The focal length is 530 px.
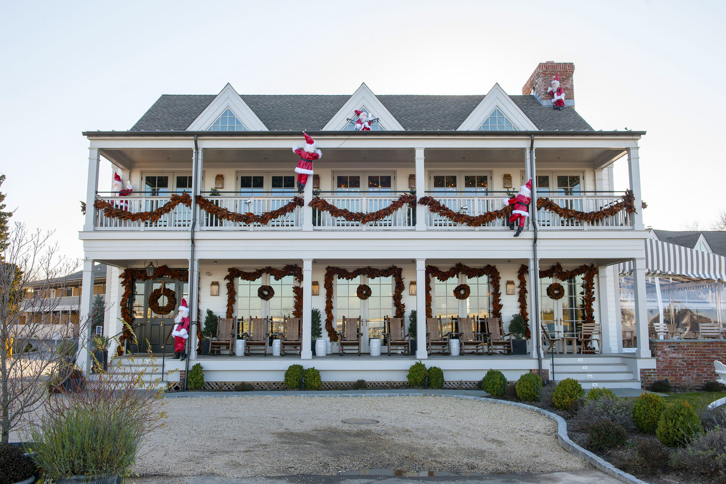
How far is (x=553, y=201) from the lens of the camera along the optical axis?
14750mm

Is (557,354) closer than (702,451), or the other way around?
(702,451)

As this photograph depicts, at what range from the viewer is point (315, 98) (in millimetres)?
18297

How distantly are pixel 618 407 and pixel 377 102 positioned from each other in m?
10.0

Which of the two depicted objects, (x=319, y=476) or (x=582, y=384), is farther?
(x=582, y=384)

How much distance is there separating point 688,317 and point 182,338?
22.1 meters

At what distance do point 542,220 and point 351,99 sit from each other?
619cm

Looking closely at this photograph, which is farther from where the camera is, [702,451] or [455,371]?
[455,371]

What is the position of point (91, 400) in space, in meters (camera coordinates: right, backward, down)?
(-2.56, -5.02, 1.50)

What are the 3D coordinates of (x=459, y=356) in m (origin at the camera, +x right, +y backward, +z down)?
(2.39, -13.21, 2.85)

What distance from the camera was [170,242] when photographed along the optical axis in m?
13.3

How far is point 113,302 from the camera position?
1487 cm

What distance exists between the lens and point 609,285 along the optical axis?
1554cm

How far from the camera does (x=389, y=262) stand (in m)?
15.3

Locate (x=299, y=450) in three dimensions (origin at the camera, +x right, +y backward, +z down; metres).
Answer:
(-0.83, -6.96, 2.73)

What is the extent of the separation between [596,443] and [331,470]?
3.54 meters

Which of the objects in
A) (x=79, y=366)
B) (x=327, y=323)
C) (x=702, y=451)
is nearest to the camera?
(x=702, y=451)

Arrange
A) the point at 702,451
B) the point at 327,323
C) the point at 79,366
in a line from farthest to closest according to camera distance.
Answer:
the point at 327,323
the point at 79,366
the point at 702,451

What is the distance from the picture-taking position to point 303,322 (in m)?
13.0

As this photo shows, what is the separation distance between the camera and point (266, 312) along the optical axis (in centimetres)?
1531

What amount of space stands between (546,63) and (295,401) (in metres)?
13.9

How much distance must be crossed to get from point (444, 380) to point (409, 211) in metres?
4.56

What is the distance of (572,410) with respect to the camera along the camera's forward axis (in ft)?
29.3
